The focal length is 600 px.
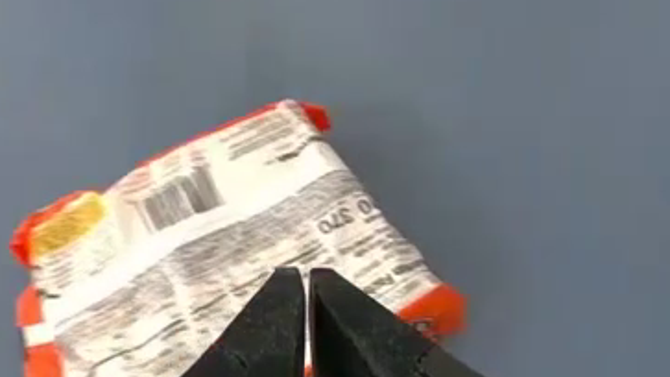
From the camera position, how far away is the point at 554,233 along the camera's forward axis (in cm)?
22.9

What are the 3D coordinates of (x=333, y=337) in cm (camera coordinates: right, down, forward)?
(-0.1, 2.0, 8.3)

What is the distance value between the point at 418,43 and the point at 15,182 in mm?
201

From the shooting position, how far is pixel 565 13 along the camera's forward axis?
0.30 meters

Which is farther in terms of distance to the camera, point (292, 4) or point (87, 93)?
point (292, 4)

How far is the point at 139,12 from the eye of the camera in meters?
0.33

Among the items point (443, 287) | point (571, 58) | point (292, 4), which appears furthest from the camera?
point (292, 4)

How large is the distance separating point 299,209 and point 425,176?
0.218 ft

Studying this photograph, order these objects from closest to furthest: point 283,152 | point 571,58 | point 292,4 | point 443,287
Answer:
point 443,287 < point 283,152 < point 571,58 < point 292,4

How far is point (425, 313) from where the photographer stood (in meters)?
0.18

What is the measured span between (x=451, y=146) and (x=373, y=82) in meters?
0.05

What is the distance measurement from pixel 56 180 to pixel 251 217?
0.365 feet

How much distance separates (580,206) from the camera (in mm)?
236

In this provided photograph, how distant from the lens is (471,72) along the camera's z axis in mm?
283

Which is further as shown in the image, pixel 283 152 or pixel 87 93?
pixel 87 93

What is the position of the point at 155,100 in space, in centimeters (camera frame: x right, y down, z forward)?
(-8.8, -4.3, 28.3)

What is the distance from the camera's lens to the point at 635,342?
203 mm

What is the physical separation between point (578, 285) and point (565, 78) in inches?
4.09

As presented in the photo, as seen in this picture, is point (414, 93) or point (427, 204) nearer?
point (427, 204)

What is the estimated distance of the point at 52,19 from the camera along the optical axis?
331mm

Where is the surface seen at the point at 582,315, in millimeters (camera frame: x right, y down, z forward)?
(80, 42, 209)

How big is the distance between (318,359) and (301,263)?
10.0 centimetres

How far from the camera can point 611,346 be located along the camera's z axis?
20.2 cm
